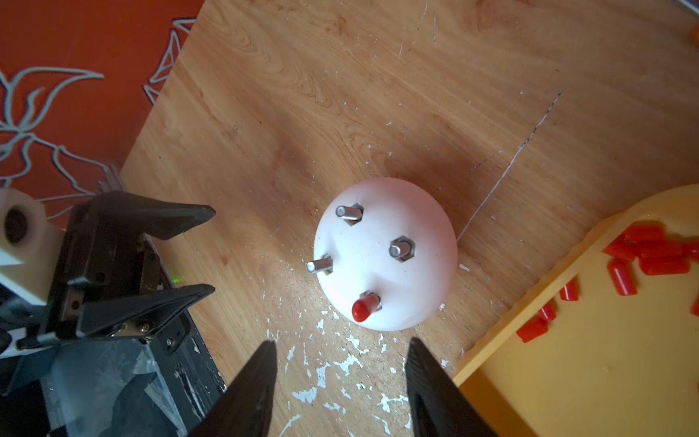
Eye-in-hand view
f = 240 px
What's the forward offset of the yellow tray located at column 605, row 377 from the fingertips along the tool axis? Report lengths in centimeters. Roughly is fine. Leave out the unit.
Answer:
6
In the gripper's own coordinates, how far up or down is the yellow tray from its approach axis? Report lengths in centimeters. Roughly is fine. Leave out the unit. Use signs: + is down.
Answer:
+11
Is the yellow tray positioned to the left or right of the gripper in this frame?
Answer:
right
